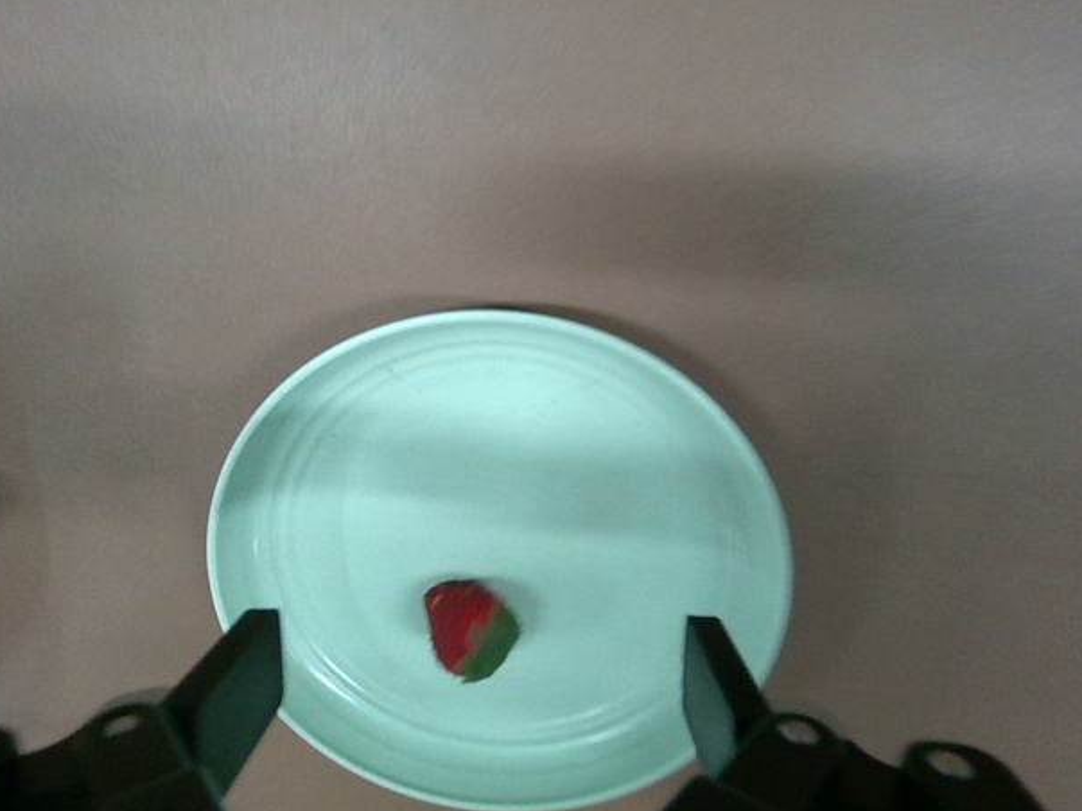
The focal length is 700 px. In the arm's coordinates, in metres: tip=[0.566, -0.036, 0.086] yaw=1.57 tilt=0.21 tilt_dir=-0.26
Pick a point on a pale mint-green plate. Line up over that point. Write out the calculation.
Pale mint-green plate: at (487, 442)
Spot straight below the gripper: (511, 496)
Offset right in the picture ~ -0.008 m
Offset up in the picture ~ 0.021 m
Picture right, in the arm's axes = (cos(yaw), sin(yaw)) = (cos(1.57), sin(1.57)) = (0.001, 1.000)
Picture up, in the arm's axes = (-sin(yaw), cos(yaw)) = (-1.000, 0.001)
Move = offset right * picture right + offset up * picture up = -0.008 * (0.001, 1.000) + 0.021 * (-1.000, 0.001) = (-0.021, -0.008) m
Target = tip + move = (0.566, -0.036) + (-0.021, -0.008) = (0.545, -0.044) m
Length of the move = sqrt((-0.021)**2 + (-0.008)**2) = 0.022 m
Lined up before the move (within 0.02 m)? 0.022 >= 0.02, so no
